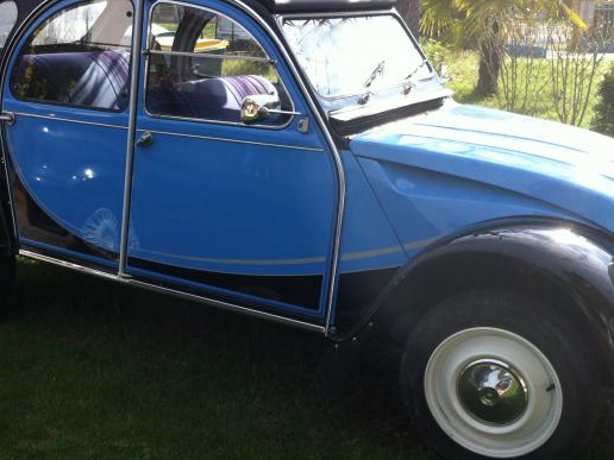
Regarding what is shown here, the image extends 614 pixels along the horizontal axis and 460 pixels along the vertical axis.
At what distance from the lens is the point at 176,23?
180 inches

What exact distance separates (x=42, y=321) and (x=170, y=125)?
5.84 feet

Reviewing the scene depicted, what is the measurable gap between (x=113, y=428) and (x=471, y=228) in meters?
1.88

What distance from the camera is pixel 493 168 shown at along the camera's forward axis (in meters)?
3.78

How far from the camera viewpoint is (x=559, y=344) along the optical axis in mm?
3486

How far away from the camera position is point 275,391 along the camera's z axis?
454 centimetres

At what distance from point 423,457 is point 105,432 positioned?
4.78 ft

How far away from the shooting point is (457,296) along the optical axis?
3.71m

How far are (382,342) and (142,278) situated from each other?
1.33 metres

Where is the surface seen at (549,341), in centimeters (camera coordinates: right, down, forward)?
(95, 44, 350)

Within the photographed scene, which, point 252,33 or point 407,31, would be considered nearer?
point 252,33

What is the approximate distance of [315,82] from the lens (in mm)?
4101

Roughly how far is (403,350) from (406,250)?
1.42ft

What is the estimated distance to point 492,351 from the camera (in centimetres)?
366

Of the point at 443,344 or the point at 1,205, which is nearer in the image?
the point at 443,344

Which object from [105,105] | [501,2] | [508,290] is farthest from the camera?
[501,2]

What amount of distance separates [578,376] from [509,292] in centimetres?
42

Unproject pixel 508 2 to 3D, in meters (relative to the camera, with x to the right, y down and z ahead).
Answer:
(3.00, -3.38, 13.34)

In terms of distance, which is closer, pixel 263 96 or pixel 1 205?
pixel 263 96

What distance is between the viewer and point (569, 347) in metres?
3.49

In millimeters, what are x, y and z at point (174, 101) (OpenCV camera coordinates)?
(-651, -630, 4349)

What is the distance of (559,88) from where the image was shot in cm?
1087

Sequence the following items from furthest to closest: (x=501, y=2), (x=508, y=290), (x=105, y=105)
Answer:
(x=501, y=2)
(x=105, y=105)
(x=508, y=290)
